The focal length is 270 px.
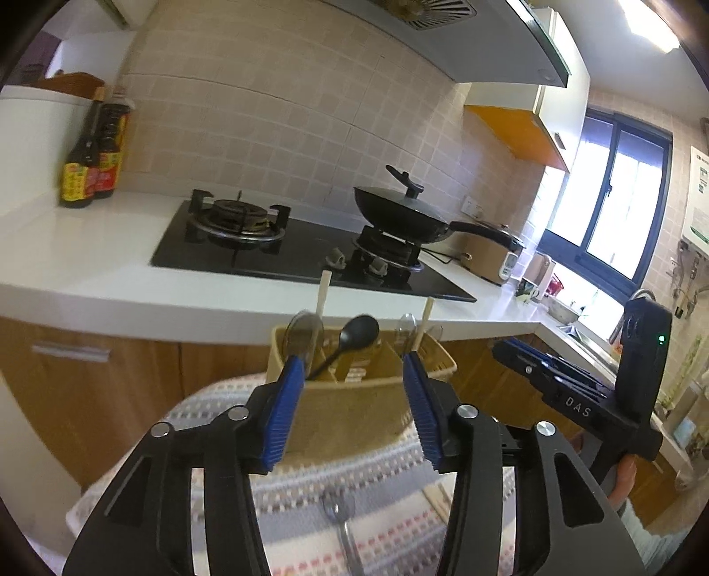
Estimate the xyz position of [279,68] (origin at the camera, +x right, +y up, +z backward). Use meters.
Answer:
(-0.223, 0.670, -0.584)

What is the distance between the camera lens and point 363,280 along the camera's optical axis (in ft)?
1.646

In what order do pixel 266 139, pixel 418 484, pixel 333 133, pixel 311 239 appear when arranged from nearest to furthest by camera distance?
pixel 418 484 → pixel 311 239 → pixel 266 139 → pixel 333 133

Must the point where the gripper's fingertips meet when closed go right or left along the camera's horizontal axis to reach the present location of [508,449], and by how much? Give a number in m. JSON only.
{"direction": "right", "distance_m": 0.046}

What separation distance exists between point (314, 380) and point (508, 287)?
4.020 feet

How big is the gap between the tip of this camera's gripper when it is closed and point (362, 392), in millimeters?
97

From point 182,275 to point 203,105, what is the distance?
1.985 ft

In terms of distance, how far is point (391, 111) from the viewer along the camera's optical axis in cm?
81.2

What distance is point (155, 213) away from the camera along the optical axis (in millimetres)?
463

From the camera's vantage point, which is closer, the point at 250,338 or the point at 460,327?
the point at 250,338

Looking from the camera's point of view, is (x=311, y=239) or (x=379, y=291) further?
(x=311, y=239)

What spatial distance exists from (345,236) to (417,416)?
74.9 centimetres

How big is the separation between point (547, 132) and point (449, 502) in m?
1.191

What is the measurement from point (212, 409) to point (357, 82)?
3.149 feet

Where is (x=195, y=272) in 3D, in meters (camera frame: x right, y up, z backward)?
(-0.212, 0.029, -0.320)

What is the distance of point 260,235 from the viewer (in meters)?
0.510

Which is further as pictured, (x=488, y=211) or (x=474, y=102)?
(x=488, y=211)

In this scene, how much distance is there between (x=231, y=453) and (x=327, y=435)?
0.206m

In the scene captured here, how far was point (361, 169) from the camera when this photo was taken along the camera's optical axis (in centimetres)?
88.9

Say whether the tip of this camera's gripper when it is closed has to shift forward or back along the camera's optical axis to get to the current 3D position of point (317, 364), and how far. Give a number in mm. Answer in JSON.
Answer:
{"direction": "forward", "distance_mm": 116}

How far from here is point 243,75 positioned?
551 millimetres

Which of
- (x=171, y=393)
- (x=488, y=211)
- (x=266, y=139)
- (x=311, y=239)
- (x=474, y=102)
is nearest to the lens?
(x=171, y=393)

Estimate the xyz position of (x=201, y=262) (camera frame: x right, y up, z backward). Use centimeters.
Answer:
(-21.8, 4.4, -34.5)

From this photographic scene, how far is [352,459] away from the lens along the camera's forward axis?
0.936 feet

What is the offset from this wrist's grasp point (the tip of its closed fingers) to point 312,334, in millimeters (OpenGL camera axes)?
(-38, -2, -113)

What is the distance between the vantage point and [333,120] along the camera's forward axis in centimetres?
75.2

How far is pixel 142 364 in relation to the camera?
273mm
